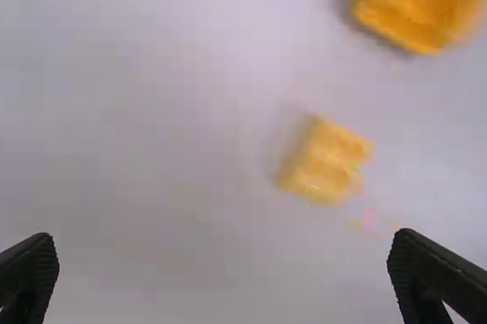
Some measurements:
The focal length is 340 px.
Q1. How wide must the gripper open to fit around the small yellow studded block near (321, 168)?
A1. about 3.8cm

